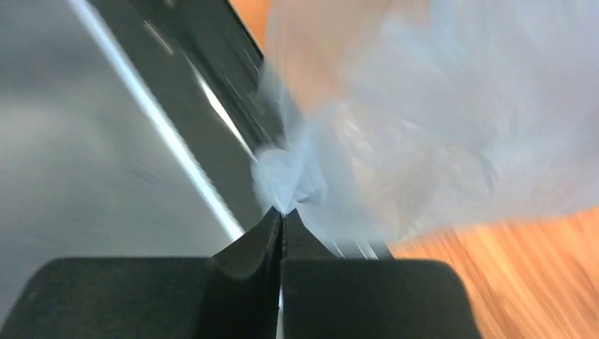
Seen from the camera, the spot at pixel (369, 198) lies at a depth of 12.0 inches.
The spot at pixel (455, 32) appears at a camera distance of 11.5 inches.
Seen from the camera, the spot at pixel (228, 207) lies at a depth of 12.7 inches.
